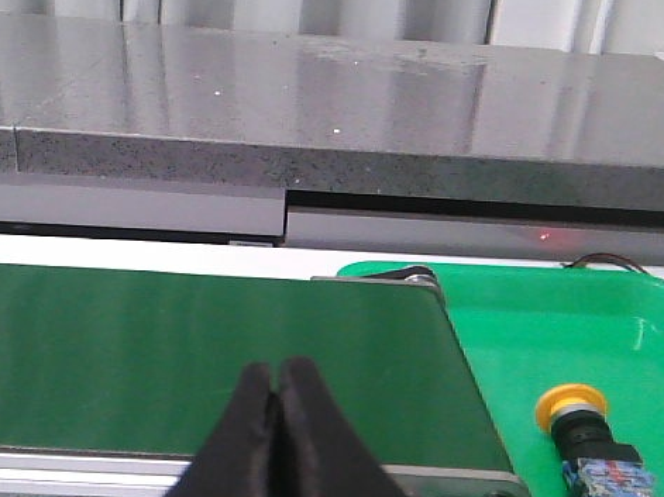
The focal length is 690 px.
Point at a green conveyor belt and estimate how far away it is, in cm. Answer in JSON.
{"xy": [113, 348], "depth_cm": 33.2}
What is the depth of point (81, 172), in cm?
56.9
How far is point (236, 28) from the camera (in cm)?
113.2
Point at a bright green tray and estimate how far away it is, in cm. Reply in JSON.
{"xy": [661, 328], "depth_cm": 49.9}
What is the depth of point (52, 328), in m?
0.345
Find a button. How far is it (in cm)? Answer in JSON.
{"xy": [598, 461], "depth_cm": 34.0}
